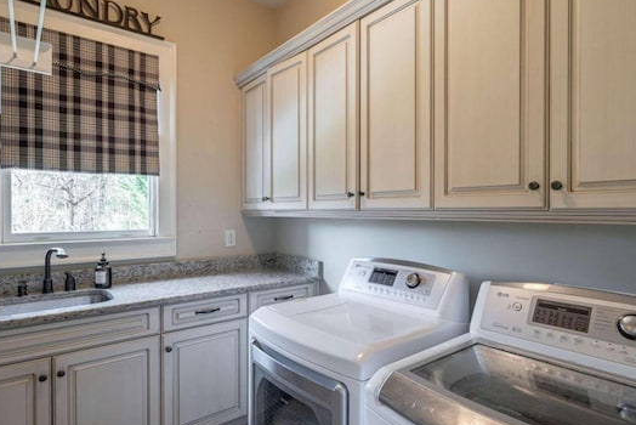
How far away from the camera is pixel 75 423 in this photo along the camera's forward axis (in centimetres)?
171

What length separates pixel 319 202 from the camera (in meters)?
2.03

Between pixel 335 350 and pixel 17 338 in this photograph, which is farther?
pixel 17 338

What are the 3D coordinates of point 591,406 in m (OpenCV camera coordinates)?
(0.67, 0.47, 0.85)

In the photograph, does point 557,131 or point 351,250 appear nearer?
point 557,131

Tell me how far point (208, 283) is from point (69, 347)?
744mm

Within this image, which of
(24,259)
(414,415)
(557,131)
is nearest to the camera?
(414,415)

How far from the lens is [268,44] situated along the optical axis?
9.62 ft

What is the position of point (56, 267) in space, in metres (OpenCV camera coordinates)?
(-1.46, 0.31, 2.11)

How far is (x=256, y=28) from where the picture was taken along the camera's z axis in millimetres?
2862

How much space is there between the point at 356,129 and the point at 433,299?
2.86 feet

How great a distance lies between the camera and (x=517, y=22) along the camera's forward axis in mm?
1158

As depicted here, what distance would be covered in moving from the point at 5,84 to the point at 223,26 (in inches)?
54.2

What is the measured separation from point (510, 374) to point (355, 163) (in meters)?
1.11

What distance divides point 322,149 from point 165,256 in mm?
1280

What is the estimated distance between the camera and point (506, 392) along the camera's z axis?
3.05ft

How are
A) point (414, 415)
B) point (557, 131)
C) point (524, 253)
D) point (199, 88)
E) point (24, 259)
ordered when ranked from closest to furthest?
point (414, 415)
point (557, 131)
point (524, 253)
point (24, 259)
point (199, 88)

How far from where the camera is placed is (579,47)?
102cm

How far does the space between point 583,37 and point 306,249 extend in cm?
199

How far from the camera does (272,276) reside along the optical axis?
8.18 feet

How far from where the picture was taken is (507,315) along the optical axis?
1.17 meters

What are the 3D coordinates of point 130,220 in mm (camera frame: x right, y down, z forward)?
(-1195, 51, 2393)

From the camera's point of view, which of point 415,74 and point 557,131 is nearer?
point 557,131
